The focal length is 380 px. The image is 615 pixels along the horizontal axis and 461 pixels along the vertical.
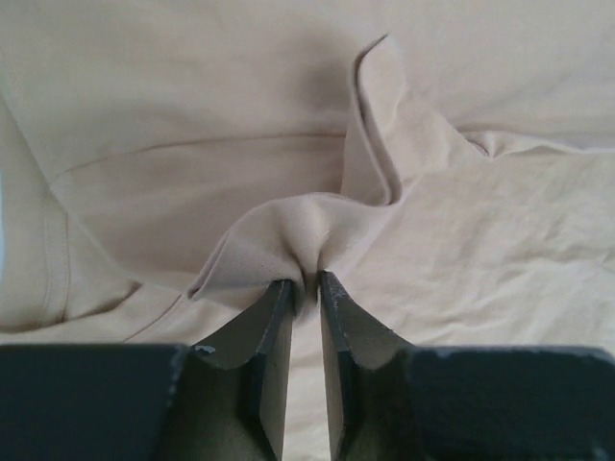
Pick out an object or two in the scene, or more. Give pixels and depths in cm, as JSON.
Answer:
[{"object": "tan shirt", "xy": [307, 241], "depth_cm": 14.0}]

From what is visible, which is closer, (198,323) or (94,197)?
(94,197)

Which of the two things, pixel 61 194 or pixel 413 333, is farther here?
pixel 413 333

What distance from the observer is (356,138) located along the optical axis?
0.17 m

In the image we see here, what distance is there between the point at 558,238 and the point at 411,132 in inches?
5.62

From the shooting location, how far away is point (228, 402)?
0.165 feet

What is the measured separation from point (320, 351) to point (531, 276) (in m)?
0.16

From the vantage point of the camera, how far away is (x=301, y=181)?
0.22 m

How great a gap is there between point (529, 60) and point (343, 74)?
12.9cm

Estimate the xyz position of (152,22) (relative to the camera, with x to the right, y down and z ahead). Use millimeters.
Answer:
(-80, -108, 189)

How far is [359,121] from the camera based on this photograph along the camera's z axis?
0.17 metres

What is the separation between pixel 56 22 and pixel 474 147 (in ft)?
0.78

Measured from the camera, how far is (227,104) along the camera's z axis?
0.20m

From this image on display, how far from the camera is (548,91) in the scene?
249 mm

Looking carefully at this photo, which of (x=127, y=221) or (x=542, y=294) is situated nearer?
(x=127, y=221)

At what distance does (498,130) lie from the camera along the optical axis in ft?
0.80

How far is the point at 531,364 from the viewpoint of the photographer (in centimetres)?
3.3

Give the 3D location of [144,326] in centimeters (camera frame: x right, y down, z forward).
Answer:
(-9.1, 5.0, 20.8)
